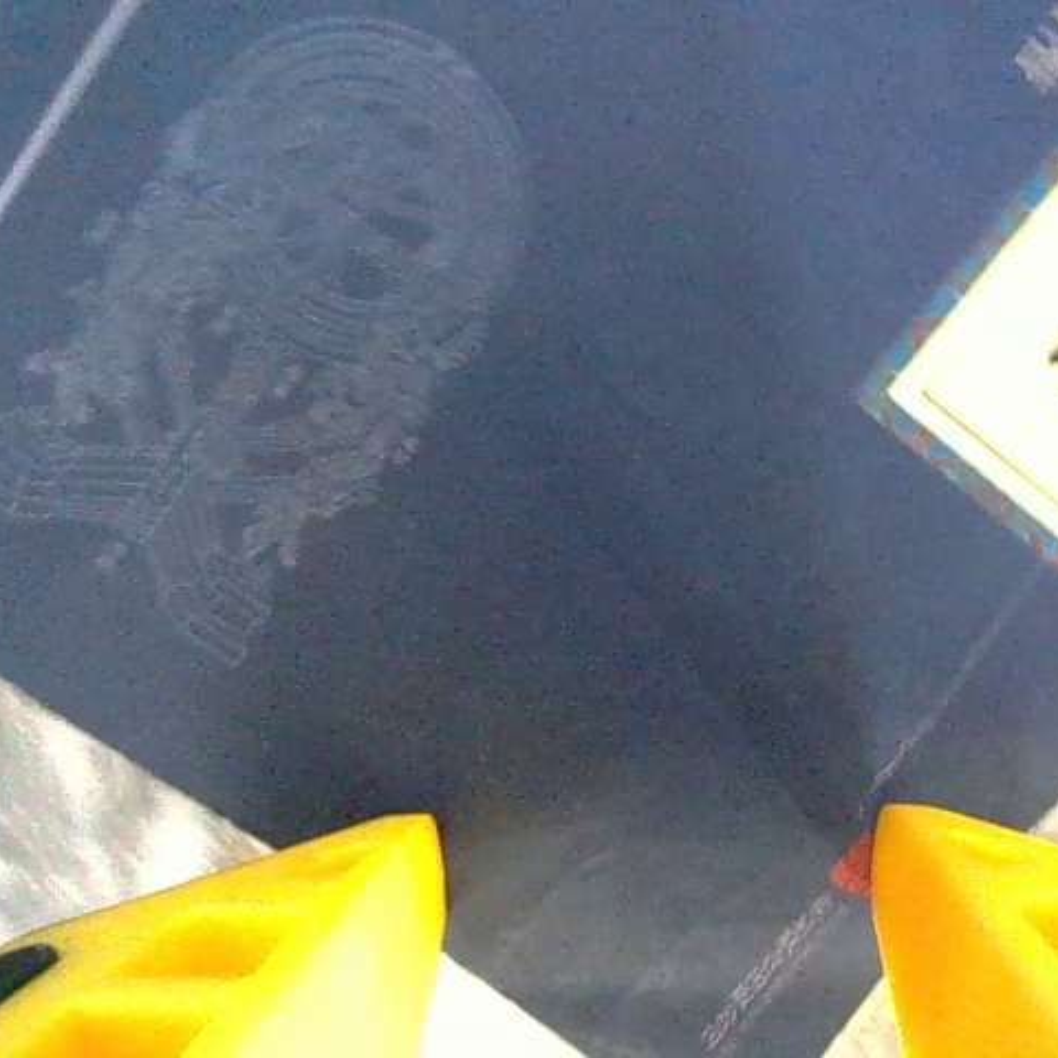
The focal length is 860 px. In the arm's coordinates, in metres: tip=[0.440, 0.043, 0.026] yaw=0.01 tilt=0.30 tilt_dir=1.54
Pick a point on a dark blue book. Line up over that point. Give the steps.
Dark blue book: pixel (607, 441)
Going straight down, the gripper lands at: (659, 818)
Gap right in the picture ≈ -0.005 m
Gap up in the picture ≈ 0.044 m
Picture right, in the arm's axes = (cos(yaw), sin(yaw)) = (cos(0.01), sin(0.01)) = (1.000, 0.010)
Picture up, in the arm's axes = (-sin(yaw), cos(yaw)) = (-0.010, 1.000)
Move = gap right × picture right + gap up × picture up = -0.005 × (1.000, 0.010) + 0.044 × (-0.010, 1.000) = (-0.005, 0.044) m
New position = tip + move = (0.440, 0.043) + (-0.005, 0.044) = (0.435, 0.087) m
Length of the move = √((-0.005)² + 0.044²) = 0.044 m
Lined up before moving (within 0.02 m)? 0.044 ≥ 0.02, so no
